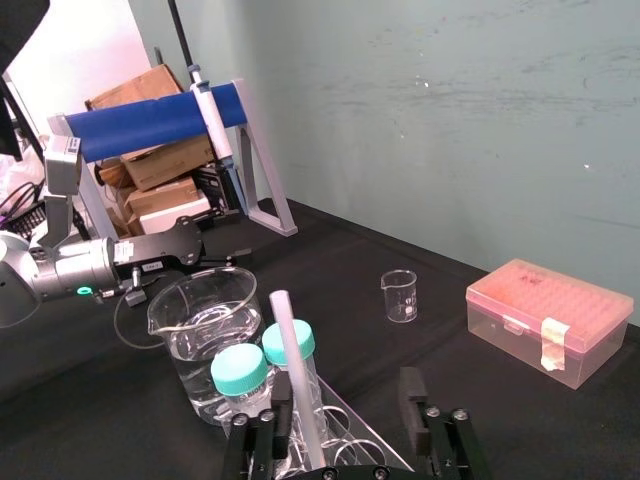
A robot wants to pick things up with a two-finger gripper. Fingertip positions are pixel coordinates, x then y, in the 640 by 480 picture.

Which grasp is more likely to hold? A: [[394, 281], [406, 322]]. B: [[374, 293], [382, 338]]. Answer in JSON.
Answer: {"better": "A", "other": "slips"}

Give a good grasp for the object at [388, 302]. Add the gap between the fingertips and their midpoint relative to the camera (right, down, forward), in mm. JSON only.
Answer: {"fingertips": [[374, 301], [426, 298]], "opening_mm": 59, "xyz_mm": [88, 62, 454]}

